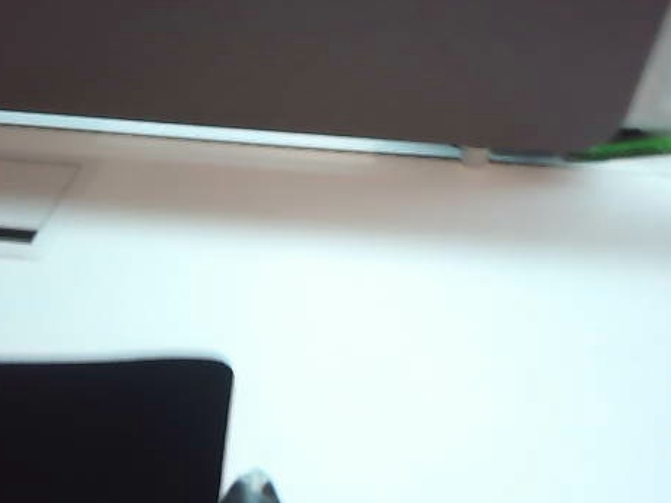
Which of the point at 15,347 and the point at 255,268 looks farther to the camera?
the point at 255,268

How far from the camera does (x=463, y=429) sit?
1.226 ft

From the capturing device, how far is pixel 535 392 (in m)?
0.394

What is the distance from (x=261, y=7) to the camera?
0.458 metres

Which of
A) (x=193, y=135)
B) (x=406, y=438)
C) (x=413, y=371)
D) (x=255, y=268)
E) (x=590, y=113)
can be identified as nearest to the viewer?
(x=406, y=438)

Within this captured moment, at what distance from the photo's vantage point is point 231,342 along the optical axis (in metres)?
0.411

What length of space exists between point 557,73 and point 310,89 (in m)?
0.180

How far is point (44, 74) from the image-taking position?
51.8 centimetres

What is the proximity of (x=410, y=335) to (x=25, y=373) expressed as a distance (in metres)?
0.234

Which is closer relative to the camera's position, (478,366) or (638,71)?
(478,366)

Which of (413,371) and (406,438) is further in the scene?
(413,371)

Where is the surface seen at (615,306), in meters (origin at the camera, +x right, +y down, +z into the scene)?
(0.183, 0.036, 0.443)

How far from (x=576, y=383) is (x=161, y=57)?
1.211 feet

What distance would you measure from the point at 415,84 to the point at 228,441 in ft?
0.949

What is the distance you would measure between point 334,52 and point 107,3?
167mm

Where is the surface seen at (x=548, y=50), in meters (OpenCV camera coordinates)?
(0.149, -0.141, 0.463)

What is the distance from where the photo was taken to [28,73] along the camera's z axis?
0.518 metres

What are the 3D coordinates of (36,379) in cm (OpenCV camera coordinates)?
(-17.5, 7.5, 38.5)

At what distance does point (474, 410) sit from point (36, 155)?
40.5 cm

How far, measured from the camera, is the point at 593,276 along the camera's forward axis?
1.516 ft

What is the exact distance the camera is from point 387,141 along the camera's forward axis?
21.13 inches

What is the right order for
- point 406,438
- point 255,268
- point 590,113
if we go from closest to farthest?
point 406,438 < point 255,268 < point 590,113

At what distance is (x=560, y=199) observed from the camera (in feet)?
1.711
